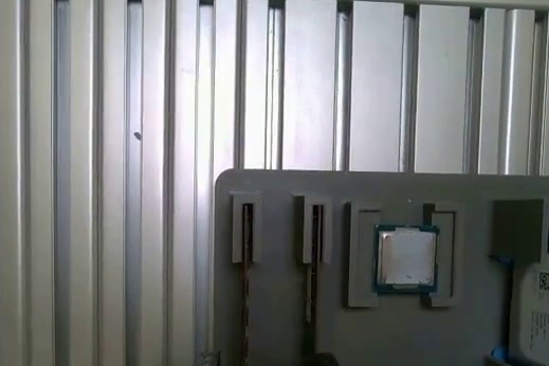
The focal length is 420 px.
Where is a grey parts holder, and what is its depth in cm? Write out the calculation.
Pixel: (417, 347)
Edges: (215, 308), (506, 313)
Apparent size = sqrt((506 - 215)**2 + (313 - 308)**2) = 291 px
True size ~ 16.9 cm
Distance from the camera = focal length * true size / apparent size = 420 * 16.9 / 291 = 24.4 cm
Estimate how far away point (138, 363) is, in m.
0.242
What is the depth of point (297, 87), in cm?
23.7
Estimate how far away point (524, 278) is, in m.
0.227
